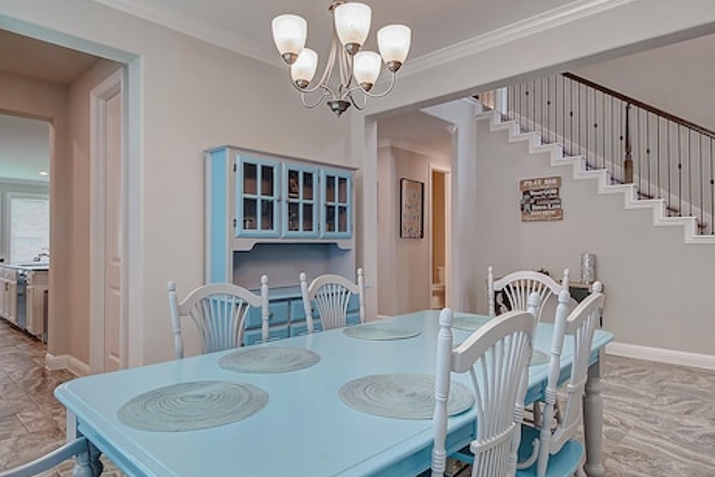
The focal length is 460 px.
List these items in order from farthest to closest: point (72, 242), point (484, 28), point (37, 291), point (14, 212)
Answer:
point (14, 212) > point (37, 291) > point (72, 242) > point (484, 28)

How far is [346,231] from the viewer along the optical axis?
12.4 ft

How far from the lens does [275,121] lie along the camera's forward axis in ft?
11.9

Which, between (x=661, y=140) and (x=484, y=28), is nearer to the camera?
(x=484, y=28)

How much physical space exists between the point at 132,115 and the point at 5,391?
2418mm

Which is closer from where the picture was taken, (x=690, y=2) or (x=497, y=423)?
(x=497, y=423)

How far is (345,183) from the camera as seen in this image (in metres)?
3.77

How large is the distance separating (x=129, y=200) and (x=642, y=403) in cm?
384

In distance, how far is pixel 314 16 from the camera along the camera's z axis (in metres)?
2.94

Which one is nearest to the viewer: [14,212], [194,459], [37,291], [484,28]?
[194,459]

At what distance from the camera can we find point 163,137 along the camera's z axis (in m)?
2.89

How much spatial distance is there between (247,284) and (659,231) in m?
4.11

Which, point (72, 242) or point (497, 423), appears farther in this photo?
point (72, 242)

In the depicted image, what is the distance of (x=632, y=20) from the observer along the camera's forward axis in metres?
2.70

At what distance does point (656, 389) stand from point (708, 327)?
4.08ft

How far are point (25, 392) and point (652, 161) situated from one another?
6.70 metres

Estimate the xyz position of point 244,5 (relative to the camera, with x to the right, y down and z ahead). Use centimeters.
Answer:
(-72, -148, 279)

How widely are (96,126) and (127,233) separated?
1.27 meters

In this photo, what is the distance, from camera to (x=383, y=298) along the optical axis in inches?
248

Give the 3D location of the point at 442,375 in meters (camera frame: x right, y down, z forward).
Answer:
(0.18, 0.29, 0.99)

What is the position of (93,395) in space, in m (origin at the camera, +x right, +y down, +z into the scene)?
(-0.77, 0.46, 1.32)

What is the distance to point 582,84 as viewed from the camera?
5.86m

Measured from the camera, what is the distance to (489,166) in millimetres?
5960
